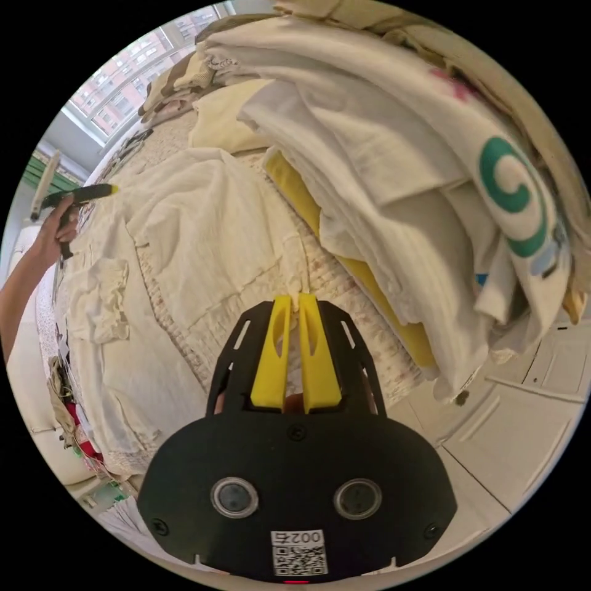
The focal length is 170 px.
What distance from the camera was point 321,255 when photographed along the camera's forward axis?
0.20 m

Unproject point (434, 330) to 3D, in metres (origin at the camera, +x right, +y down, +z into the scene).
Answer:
(0.080, 0.019, 0.081)

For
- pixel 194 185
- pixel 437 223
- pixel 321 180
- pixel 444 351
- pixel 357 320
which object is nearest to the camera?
pixel 437 223

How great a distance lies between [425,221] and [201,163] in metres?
0.34

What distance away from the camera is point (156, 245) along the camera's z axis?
215 millimetres

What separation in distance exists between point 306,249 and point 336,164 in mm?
129

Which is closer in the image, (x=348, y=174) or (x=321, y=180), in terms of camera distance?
(x=348, y=174)

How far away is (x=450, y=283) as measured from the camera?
6.9cm

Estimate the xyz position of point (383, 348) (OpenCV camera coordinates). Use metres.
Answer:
(0.099, 0.057, 0.181)

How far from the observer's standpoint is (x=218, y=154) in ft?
0.71

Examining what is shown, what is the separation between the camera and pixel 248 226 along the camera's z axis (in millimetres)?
206

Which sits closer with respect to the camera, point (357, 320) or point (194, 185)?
point (357, 320)

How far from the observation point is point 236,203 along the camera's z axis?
0.21 m

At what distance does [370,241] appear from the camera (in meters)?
0.10

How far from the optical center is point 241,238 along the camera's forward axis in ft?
0.68

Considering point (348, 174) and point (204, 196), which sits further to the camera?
point (204, 196)

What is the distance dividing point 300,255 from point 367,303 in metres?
0.10

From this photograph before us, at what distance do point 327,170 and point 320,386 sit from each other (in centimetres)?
10.5

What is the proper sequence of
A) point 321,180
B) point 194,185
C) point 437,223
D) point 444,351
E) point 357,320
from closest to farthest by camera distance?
point 437,223 < point 444,351 < point 321,180 < point 357,320 < point 194,185

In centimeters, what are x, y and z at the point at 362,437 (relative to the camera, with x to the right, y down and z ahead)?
(2.1, 4.4, 4.2)

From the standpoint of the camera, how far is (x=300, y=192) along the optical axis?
170 millimetres

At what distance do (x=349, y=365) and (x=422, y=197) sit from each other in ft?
0.27

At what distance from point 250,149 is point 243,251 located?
20.5 centimetres
